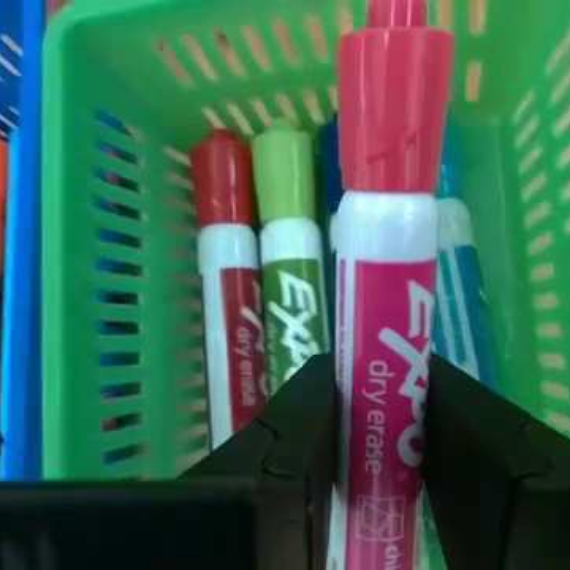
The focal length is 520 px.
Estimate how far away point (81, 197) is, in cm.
10.8
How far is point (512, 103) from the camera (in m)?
0.129
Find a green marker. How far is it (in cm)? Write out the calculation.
Location: (298, 338)
Edges: (261, 257), (322, 253)
Apparent size = √((322 - 261)² + (257 - 253)²) = 61 px
Physical size ≈ 1.6 cm
Distance from the camera = focal length × physical size / apparent size = 520 × 1.6 / 61 = 13.6 cm
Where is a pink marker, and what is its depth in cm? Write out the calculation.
Location: (396, 54)
Edges: (338, 284), (435, 286)
Apparent size = √((435 - 338)² + (286 - 284)²) = 97 px
Physical size ≈ 1.5 cm
Distance from the camera = focal length × physical size / apparent size = 520 × 1.5 / 97 = 8.0 cm
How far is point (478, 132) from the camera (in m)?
0.142
